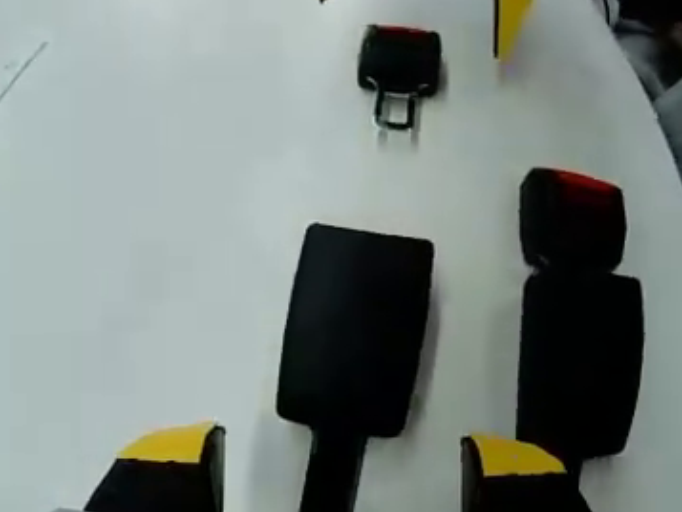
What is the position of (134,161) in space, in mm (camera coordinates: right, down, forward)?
(-120, -54, 208)

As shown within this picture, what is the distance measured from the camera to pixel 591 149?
0.688 ft

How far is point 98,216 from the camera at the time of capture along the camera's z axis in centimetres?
19.2

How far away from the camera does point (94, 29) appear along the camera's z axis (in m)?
0.29

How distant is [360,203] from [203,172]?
3.33 inches

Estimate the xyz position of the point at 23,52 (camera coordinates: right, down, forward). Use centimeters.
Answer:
(-34.0, -21.3, 29.0)

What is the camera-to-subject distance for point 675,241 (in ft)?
0.60

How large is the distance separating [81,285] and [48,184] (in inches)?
3.35

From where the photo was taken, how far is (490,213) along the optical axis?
19.0 cm

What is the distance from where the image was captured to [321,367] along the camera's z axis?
0.436 ft

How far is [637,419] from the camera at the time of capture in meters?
0.14

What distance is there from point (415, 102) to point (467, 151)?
4.3 cm

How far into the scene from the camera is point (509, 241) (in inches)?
7.19

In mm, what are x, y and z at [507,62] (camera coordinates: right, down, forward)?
(118, -136, 245)

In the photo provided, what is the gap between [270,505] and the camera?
13.4cm

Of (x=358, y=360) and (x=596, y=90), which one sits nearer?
(x=358, y=360)

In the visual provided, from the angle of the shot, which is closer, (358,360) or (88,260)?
(358,360)

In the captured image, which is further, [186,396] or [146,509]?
[186,396]

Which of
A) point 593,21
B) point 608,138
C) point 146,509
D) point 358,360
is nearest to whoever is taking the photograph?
point 146,509

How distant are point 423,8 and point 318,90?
134mm

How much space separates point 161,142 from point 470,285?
186 millimetres

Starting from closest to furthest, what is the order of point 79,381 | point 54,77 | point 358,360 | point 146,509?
point 146,509
point 358,360
point 79,381
point 54,77

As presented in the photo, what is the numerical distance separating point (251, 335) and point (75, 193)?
0.465ft
